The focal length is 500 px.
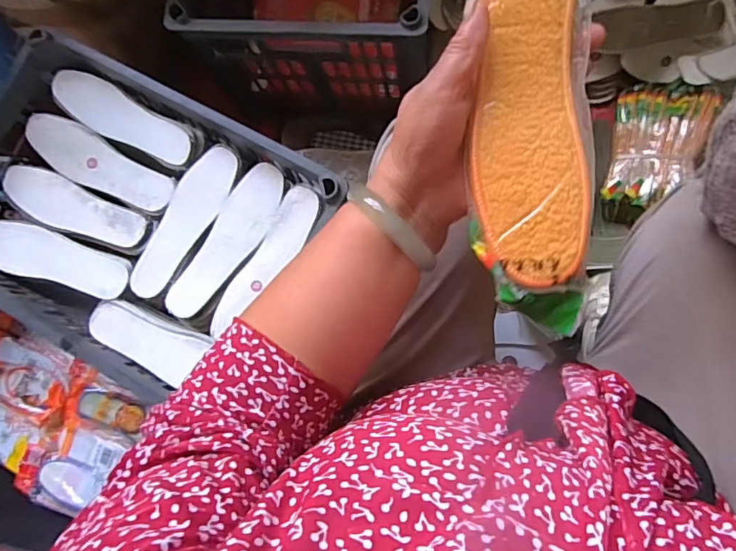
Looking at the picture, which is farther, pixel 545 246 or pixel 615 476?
pixel 545 246

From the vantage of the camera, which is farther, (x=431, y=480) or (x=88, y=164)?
(x=88, y=164)

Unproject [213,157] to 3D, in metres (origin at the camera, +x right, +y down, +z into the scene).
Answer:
(-0.207, -0.155, 0.699)

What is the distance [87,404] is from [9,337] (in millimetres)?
205

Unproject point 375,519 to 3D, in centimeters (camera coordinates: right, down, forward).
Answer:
(0.3, 9.9, 19.1)

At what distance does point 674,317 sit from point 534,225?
0.16 meters

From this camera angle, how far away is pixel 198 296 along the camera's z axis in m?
0.66

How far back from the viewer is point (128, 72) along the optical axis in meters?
0.68

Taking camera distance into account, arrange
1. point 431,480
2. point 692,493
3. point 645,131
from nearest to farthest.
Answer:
point 431,480 → point 692,493 → point 645,131

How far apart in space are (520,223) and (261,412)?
19.4 centimetres

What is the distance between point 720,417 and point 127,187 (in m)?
0.73

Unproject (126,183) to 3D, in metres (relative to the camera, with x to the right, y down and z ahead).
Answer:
(-0.334, -0.123, 0.717)

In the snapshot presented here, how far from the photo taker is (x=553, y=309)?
33.1 centimetres

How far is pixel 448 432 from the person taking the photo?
24.0 cm

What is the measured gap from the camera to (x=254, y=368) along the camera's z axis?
297mm

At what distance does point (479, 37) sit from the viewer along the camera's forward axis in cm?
28.5

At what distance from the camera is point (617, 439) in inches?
9.92

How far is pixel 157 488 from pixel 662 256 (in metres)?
0.40

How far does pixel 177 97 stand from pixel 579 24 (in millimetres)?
511

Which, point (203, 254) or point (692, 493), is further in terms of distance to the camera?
point (203, 254)

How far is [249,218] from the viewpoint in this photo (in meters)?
0.67

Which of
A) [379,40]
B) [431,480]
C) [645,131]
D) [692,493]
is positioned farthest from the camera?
[645,131]

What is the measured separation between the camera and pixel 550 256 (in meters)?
0.31
